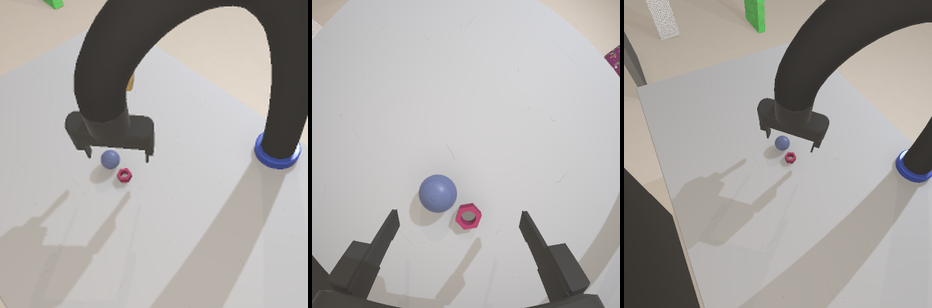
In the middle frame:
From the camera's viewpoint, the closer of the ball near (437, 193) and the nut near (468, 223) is the ball.
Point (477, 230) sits 188mm from the camera.
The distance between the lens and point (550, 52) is 188mm.
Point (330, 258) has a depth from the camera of 192mm.
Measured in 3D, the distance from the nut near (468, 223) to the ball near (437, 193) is 59mm.
